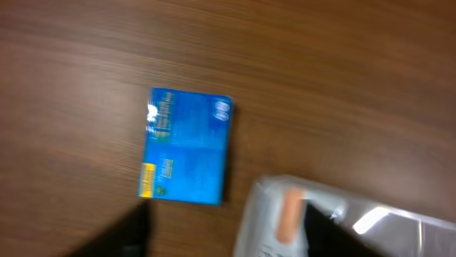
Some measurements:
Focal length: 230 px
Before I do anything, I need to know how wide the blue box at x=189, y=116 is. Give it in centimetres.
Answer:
approximately 8.0 centimetres
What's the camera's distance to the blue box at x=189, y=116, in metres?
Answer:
approximately 0.235 metres
